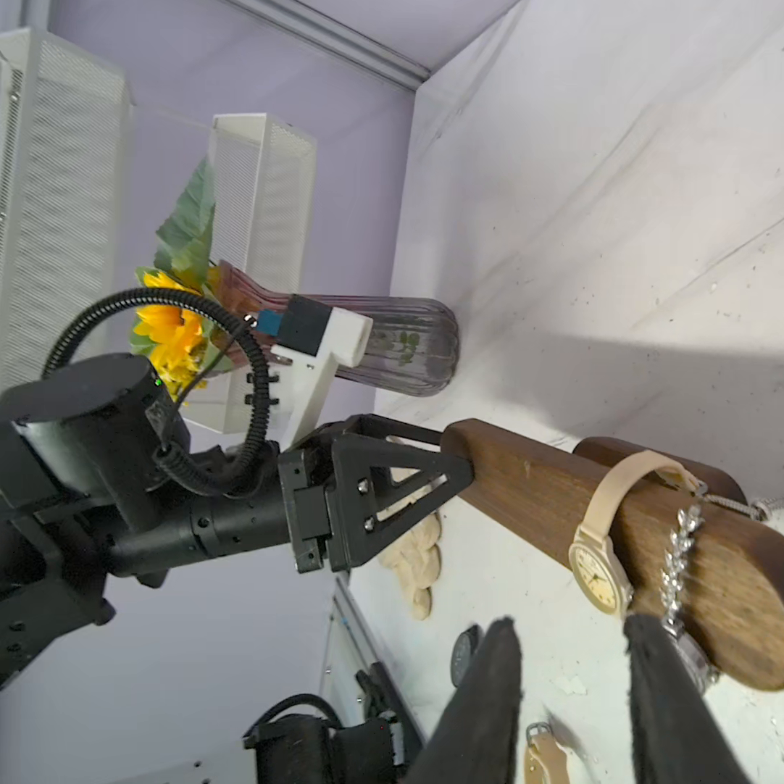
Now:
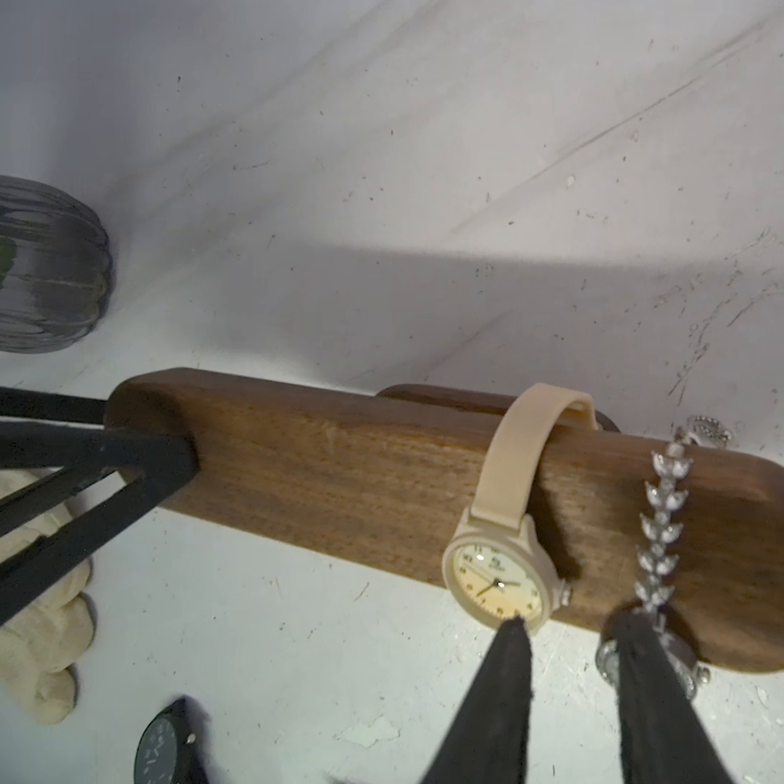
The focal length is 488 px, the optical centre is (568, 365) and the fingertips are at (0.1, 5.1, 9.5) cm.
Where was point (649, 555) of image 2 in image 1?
[668, 579]
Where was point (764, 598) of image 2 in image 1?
[748, 629]
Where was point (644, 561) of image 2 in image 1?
[666, 582]
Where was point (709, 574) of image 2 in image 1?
[715, 603]
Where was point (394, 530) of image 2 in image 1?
[556, 534]
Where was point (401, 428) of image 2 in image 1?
[558, 471]
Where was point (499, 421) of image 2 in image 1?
[606, 474]
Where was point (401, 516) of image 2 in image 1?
[559, 526]
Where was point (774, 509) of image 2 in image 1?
[747, 563]
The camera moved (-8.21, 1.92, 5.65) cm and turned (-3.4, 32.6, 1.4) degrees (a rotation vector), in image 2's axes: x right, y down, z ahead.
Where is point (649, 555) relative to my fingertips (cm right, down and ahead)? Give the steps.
Match in image 1: (668, 579)
Lens distortion: small
Corrected for the turn = (668, 579) rotated by (3.4, -32.6, -1.4) degrees = (387, 555)
Disparity in x = 387 - 649 = -262 px
Pixels from centre = 387 - 568 = -181 px
Depth = (focal length * move right - pixels from centre * move ahead) / disparity = (488 * (-8.21) - (-181) * 5.65) / (-262) = (-4006.48 - (-1022.65)) / (-262) = -2983.83 / (-262) = 11.4 cm
Right of the camera ~ 1.9 cm
Down from the camera ~ 4.1 cm
Offset = (right, down, depth) - fingertips = (1.9, 4.1, 11.4) - (0.1, 5.1, 9.5) = (1.8, -1.0, 1.9) cm
Between the fingers? no
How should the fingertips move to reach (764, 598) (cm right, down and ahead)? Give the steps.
Match in image 1: (748, 629)
Lens distortion: small
Corrected for the turn = (748, 629) rotated by (3.4, -32.6, -1.4) degrees = (466, 581)
Disparity in x = 466 - 764 = -298 px
Pixels from centre = 466 - 568 = -102 px
Depth = (focal length * move right - pixels from centre * move ahead) / disparity = (488 * (-8.21) - (-102) * 5.65) / (-298) = (-4006.48 - (-576.3)) / (-298) = -3430.18 / (-298) = 11.5 cm
Right of the camera ~ 4.6 cm
Down from the camera ~ 5.1 cm
Offset = (right, down, depth) - fingertips = (4.6, 5.1, 11.5) - (0.1, 5.1, 9.5) = (4.5, 0.0, 2.0) cm
Between the fingers? no
